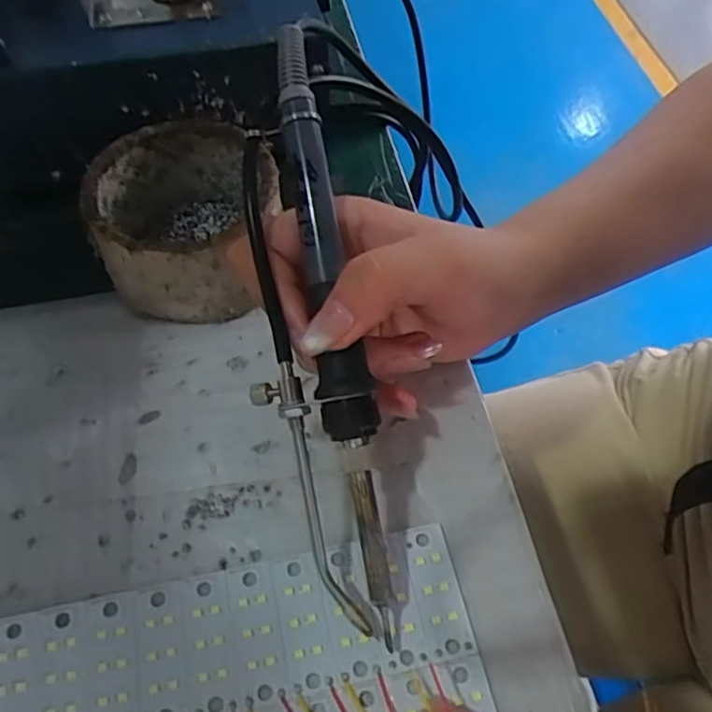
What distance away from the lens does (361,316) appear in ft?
0.668

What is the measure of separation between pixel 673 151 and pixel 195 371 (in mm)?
247

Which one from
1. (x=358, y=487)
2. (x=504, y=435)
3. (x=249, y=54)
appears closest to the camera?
(x=358, y=487)

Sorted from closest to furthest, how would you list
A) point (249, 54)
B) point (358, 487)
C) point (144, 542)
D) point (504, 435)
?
point (358, 487)
point (144, 542)
point (249, 54)
point (504, 435)

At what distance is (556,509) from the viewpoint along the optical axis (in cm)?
39.5

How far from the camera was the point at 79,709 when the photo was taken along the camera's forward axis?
206 mm

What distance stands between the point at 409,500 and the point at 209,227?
0.551 feet

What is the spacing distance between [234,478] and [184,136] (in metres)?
0.160

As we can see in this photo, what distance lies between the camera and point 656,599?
37.7 cm

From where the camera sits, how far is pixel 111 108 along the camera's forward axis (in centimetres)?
30.3

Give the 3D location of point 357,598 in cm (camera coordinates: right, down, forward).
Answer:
(0.0, 8.6, 22.8)

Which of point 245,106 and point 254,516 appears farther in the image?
point 245,106

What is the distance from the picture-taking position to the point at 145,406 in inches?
10.53

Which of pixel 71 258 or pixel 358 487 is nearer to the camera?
pixel 358 487

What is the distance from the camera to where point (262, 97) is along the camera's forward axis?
12.32 inches

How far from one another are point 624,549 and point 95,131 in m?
0.370

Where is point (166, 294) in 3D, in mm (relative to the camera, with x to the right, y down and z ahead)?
(-80, -26, 273)

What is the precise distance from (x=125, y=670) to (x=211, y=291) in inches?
5.77

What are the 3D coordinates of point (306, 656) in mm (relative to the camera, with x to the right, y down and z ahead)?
(-17, 101, 217)

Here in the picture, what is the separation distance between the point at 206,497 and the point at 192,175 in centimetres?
16.1

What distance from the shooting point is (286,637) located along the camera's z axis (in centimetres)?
22.0

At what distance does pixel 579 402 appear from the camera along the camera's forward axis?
1.444 feet
